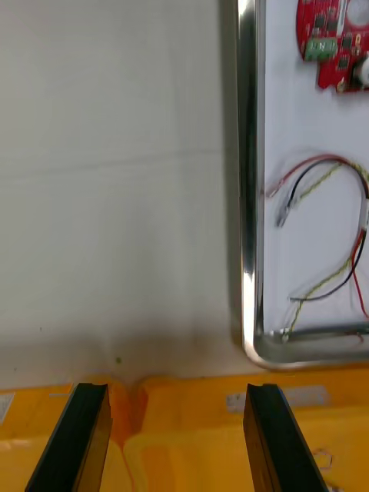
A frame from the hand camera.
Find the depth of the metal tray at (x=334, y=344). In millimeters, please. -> 290 mm
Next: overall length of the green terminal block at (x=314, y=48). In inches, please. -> 0.8 in
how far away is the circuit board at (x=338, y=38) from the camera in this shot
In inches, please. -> 7.3 in
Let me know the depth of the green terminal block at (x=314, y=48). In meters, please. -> 0.188 m
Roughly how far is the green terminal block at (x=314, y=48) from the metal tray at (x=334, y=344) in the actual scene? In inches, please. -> 9.8 in
